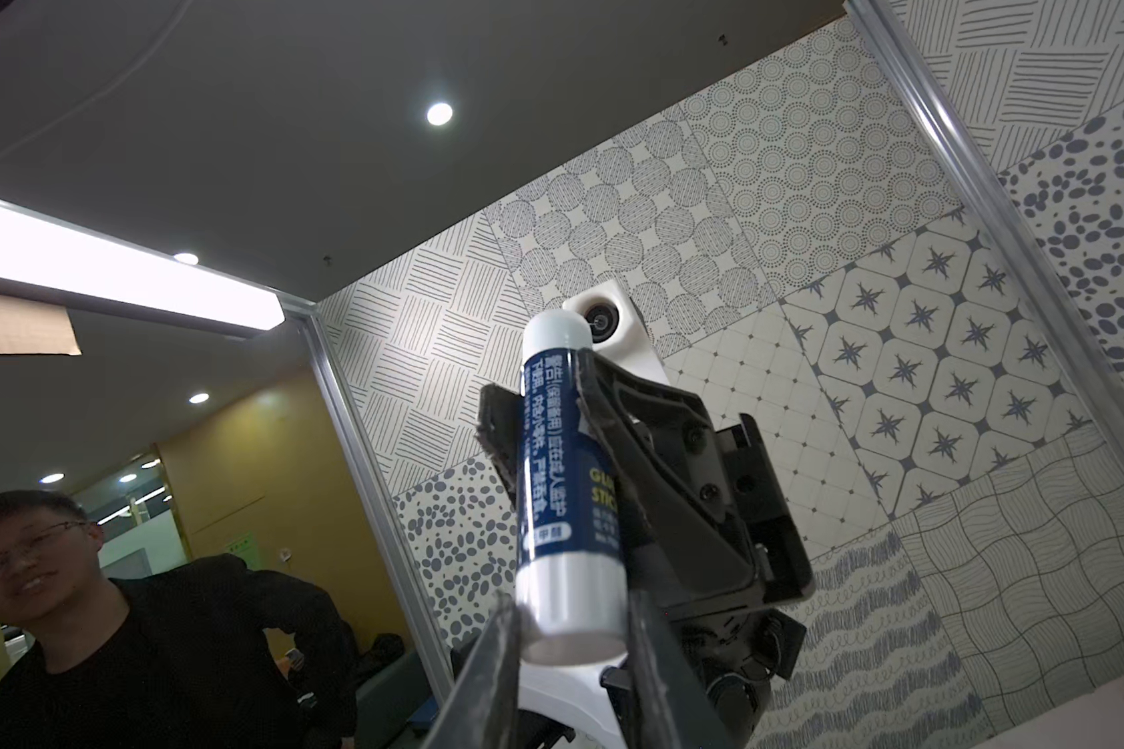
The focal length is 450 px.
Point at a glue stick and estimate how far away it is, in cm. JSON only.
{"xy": [572, 581], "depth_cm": 8.9}
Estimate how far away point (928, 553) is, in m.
0.631
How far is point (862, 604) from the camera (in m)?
0.633
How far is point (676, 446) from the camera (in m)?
0.152
